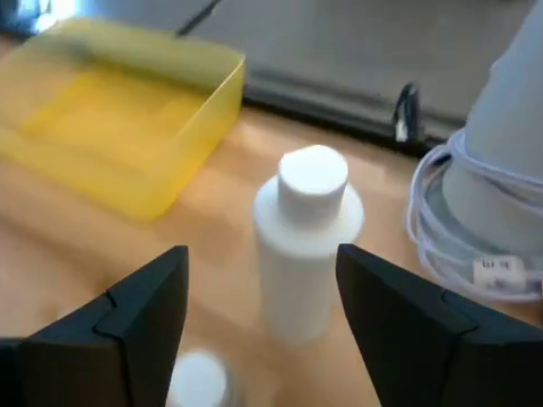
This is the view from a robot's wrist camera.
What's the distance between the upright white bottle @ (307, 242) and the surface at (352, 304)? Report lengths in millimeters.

58

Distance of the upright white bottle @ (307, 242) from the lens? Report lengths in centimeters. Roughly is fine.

15

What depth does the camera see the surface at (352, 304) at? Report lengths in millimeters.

98

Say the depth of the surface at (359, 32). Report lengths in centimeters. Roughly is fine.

49

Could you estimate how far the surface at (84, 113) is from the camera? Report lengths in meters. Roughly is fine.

0.41

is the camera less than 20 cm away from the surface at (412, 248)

no

